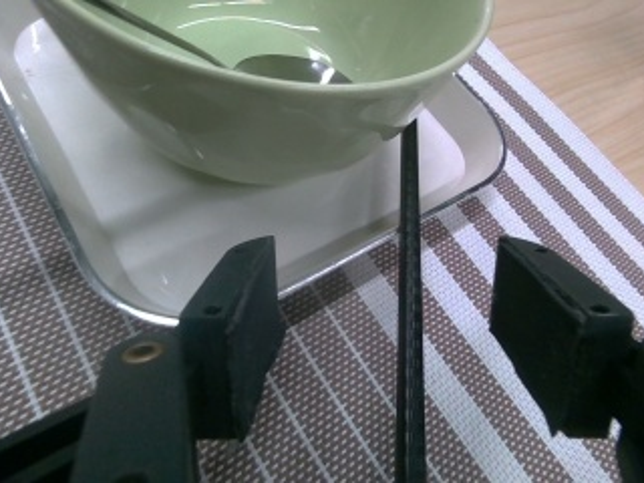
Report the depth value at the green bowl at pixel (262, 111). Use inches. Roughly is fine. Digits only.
3
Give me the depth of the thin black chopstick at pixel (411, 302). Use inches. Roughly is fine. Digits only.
4
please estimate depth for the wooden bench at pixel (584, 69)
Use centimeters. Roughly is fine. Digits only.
24
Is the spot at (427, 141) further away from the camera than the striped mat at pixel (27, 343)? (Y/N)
Y
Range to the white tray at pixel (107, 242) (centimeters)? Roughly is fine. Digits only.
13
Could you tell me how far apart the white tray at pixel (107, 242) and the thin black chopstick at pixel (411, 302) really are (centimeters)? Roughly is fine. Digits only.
9
